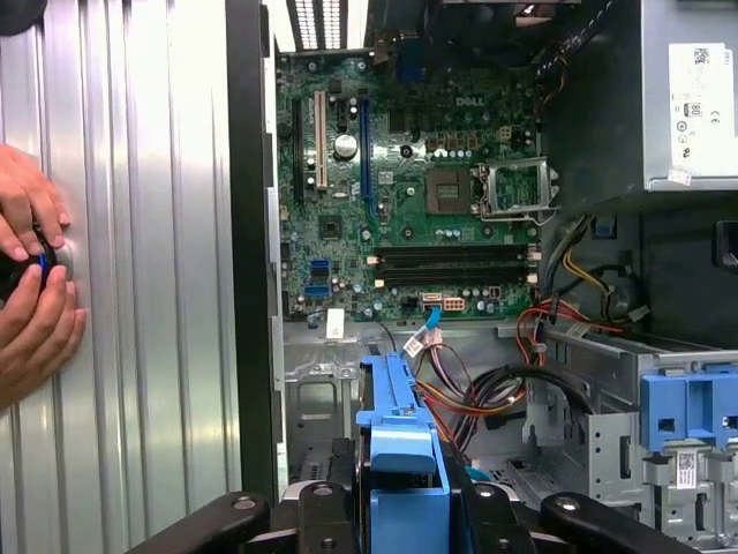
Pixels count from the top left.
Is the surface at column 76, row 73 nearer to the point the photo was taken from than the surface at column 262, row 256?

no

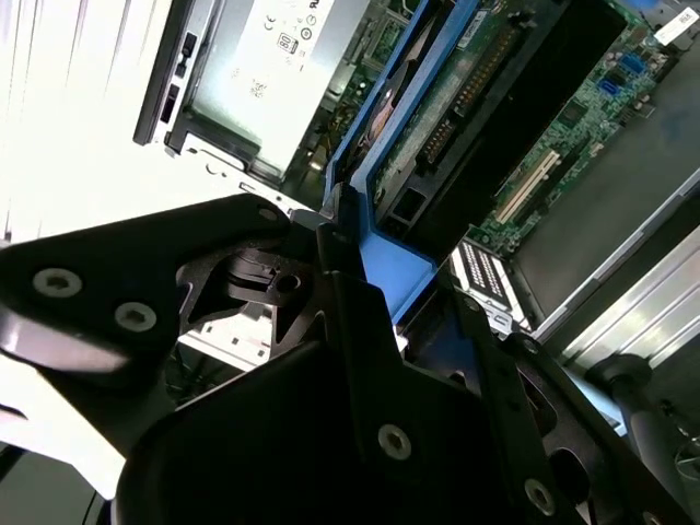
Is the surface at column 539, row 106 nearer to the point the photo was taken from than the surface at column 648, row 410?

yes

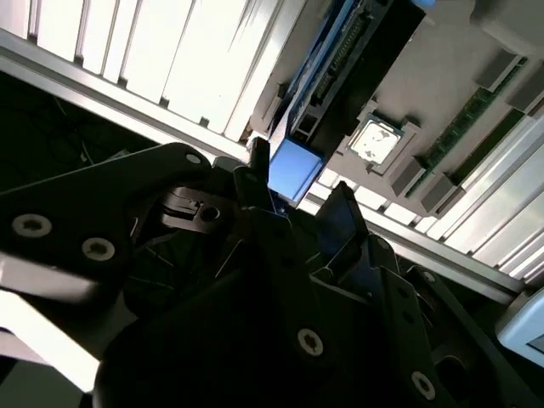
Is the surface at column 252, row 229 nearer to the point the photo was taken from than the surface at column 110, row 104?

yes

